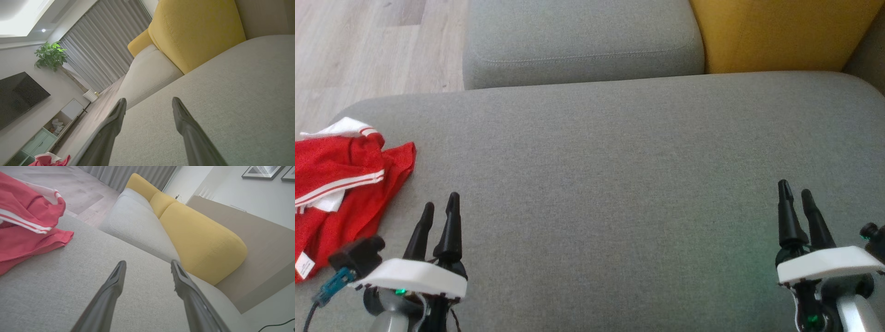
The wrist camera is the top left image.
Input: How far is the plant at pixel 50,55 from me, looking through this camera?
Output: About 9.6 feet.
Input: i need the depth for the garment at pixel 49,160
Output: Approximately 1.5 feet.
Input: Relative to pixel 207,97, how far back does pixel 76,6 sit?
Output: About 9.2 feet further away.
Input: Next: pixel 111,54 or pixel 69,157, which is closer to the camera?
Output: It looks like pixel 69,157 is nearer.
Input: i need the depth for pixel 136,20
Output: Its depth is about 10.9 feet.
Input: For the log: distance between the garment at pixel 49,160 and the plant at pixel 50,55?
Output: About 11.6 feet apart.
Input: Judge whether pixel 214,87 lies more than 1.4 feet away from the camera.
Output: no
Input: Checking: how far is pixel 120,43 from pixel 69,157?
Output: Around 11.9 feet.
